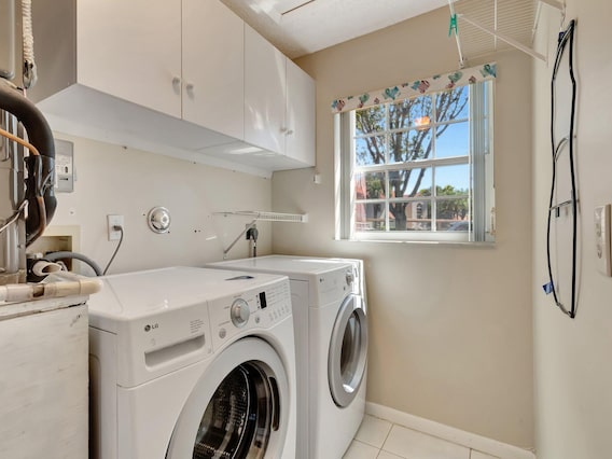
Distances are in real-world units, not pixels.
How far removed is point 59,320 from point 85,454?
312mm

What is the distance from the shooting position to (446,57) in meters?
1.95

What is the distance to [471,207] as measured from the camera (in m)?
1.94

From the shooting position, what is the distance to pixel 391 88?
81.9 inches

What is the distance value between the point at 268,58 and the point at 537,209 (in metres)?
1.65

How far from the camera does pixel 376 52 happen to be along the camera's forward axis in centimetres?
218

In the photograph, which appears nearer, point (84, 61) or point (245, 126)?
point (84, 61)

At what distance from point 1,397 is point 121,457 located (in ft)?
1.00

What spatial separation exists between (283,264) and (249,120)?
2.74ft

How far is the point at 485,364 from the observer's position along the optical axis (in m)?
1.86

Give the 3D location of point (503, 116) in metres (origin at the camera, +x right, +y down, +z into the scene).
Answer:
(1.10, -0.63, 1.82)

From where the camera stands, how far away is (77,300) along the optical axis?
64cm

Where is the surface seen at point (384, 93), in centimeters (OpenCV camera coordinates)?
(51, -90, 211)

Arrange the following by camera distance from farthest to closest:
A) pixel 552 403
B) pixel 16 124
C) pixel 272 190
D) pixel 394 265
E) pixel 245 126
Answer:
pixel 272 190, pixel 394 265, pixel 245 126, pixel 552 403, pixel 16 124

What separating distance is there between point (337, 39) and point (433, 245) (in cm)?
157

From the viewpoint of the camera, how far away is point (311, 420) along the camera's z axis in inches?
58.5

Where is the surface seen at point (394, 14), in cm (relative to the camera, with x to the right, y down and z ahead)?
(55, -135, 200)

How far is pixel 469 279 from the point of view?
1903 mm

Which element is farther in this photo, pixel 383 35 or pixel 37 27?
pixel 383 35

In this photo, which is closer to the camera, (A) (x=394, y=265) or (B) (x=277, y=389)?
(B) (x=277, y=389)

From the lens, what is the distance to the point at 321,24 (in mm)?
2050

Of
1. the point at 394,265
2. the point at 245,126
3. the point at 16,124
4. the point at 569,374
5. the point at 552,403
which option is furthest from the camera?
the point at 394,265

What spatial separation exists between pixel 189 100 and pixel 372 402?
84.7 inches
